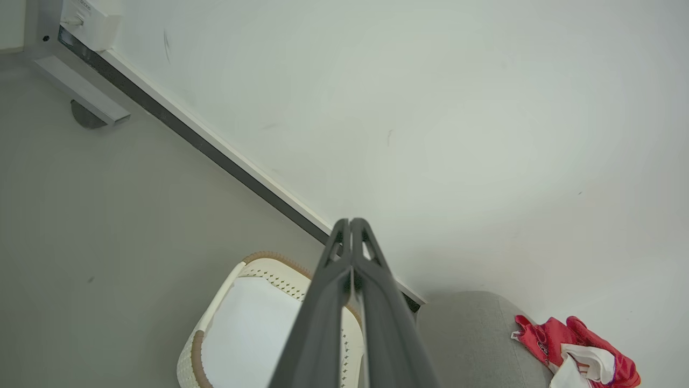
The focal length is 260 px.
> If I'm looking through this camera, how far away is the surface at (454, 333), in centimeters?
62.1
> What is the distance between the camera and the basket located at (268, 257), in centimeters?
46.4
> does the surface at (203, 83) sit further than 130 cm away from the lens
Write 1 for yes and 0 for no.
0
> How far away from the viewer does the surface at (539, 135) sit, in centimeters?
53.7
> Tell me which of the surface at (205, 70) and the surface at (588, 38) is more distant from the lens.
surface at (205, 70)
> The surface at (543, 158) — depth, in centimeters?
56.2
